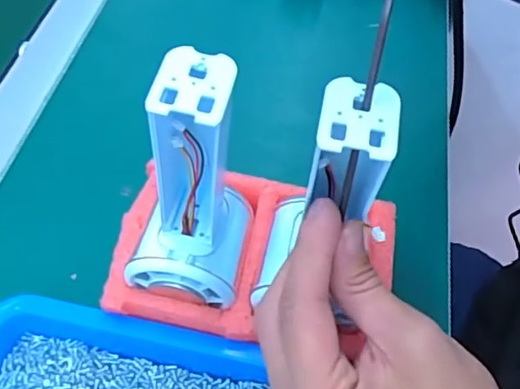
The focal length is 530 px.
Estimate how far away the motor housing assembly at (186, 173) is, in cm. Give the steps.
Endpoints: (210, 55), (179, 292)
True size ≈ 10.4 cm
Size in pixels = sqrt((210 - 179)^2 + (292 - 55)^2) = 239 px
Depth = focal length * true size / size in pixels = 530 * 10.4 / 239 = 23.1 cm
